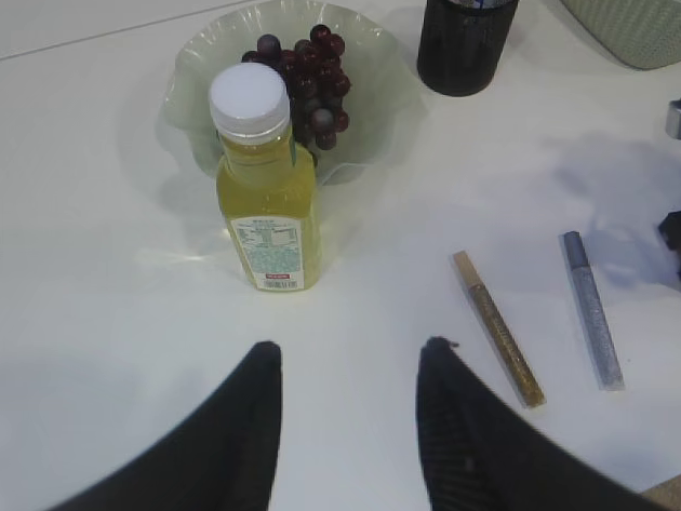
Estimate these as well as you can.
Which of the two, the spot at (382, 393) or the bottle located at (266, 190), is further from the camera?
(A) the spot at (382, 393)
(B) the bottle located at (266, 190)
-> (A) the spot at (382, 393)
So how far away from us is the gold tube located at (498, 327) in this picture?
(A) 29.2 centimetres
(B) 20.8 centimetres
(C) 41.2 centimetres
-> (C) 41.2 centimetres
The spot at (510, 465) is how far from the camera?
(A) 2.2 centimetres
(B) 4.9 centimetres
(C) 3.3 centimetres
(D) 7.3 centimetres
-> (D) 7.3 centimetres
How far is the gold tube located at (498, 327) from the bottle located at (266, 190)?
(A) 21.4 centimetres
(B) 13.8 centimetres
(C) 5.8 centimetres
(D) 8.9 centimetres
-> (A) 21.4 centimetres
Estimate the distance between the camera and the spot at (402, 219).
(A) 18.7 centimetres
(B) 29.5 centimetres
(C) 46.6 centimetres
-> (C) 46.6 centimetres
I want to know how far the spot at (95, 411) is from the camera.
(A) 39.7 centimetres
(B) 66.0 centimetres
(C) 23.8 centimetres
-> (A) 39.7 centimetres
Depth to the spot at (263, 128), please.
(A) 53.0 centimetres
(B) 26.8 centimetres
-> (B) 26.8 centimetres
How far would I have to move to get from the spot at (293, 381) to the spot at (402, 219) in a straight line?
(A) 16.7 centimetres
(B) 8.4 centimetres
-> (A) 16.7 centimetres
